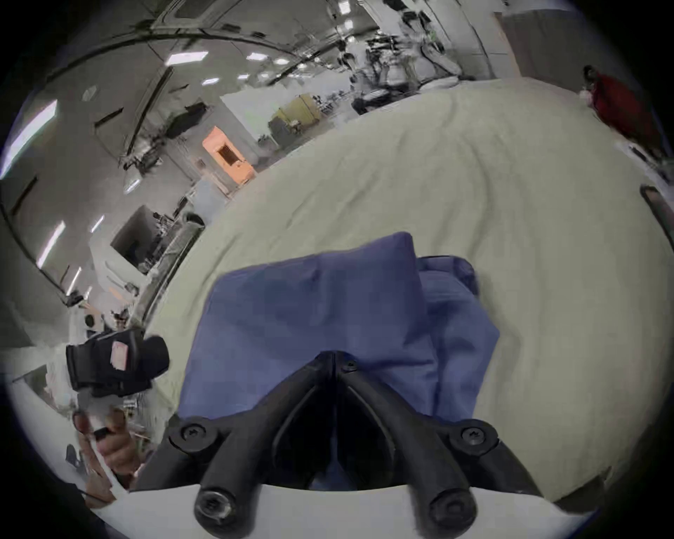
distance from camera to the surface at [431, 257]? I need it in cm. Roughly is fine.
It's roughly 14 cm from the lens.
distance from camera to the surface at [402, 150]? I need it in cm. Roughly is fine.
It's roughly 29 cm from the lens.
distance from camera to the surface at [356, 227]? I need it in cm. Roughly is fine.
It's roughly 22 cm from the lens.
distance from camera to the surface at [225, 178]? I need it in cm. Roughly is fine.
It's roughly 647 cm from the lens.
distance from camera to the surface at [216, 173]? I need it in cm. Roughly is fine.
It's roughly 619 cm from the lens.
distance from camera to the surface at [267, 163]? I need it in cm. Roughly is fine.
It's roughly 551 cm from the lens.
